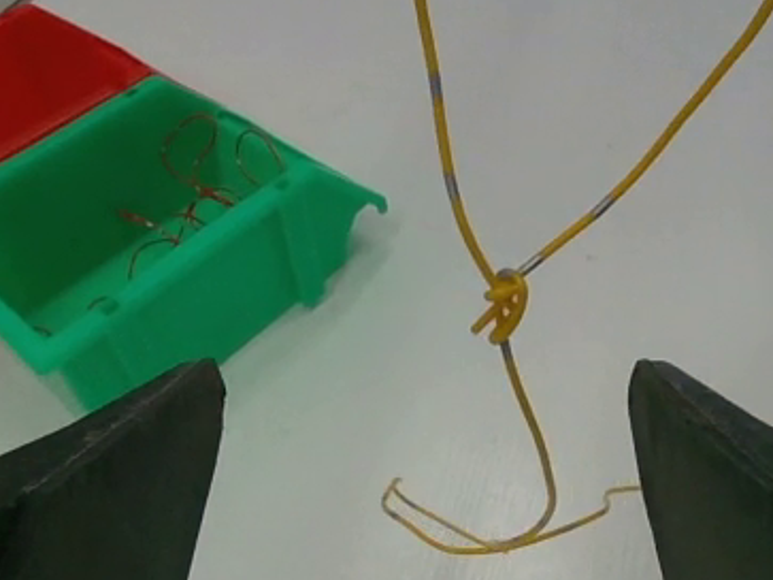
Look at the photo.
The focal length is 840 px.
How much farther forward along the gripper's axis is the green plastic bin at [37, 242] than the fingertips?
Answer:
Approximately 185 millimetres.
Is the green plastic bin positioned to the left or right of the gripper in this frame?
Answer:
Left.
